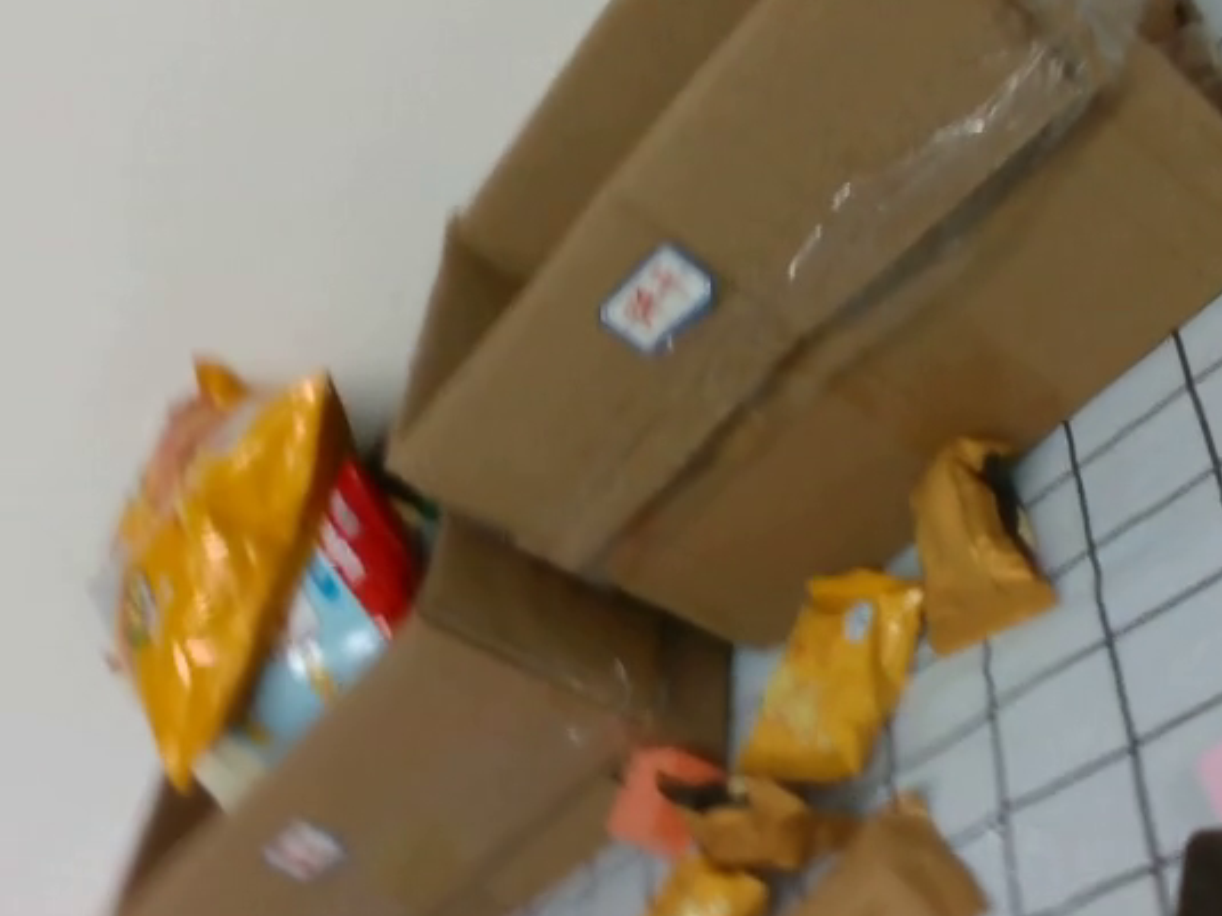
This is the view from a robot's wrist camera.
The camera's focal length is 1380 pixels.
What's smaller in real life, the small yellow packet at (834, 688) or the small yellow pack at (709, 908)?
The small yellow pack.

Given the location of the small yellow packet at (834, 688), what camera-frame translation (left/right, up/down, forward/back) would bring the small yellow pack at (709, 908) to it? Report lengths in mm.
Right by 45 mm, up by 76 mm, forward by 8 mm.

